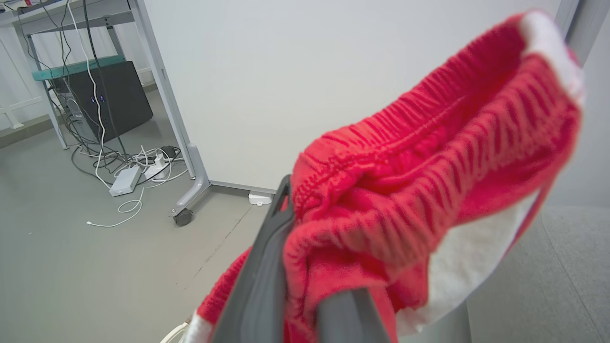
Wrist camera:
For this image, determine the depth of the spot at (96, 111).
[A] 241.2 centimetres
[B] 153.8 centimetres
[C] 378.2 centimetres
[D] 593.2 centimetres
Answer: B
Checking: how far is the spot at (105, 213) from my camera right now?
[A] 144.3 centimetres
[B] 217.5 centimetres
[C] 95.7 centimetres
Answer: C
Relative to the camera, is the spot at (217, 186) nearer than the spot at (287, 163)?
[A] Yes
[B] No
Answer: B
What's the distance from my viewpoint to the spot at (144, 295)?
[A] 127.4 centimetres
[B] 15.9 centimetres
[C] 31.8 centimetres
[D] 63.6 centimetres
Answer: D
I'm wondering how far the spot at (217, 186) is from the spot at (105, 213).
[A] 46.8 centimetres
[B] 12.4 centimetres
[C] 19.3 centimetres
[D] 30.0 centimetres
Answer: A
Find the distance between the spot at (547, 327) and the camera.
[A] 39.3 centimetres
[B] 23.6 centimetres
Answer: B
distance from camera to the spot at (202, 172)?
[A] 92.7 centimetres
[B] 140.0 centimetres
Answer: A
